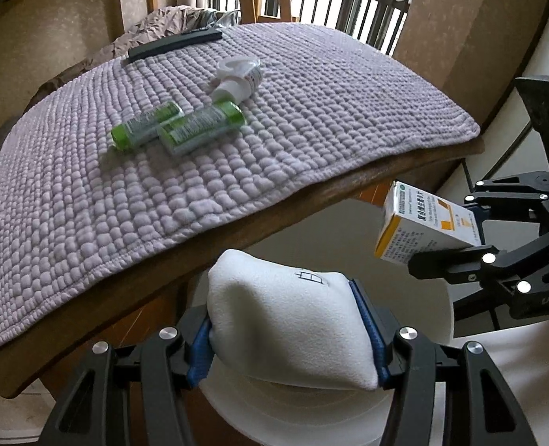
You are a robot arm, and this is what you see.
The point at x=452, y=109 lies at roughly 0.26 m from the camera.
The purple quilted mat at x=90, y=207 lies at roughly 0.14 m from the camera.
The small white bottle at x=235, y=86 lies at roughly 0.18 m from the camera.
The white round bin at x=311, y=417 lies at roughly 0.20 m from the camera.
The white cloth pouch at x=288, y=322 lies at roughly 0.08 m from the camera.
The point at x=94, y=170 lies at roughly 0.15 m from the camera.
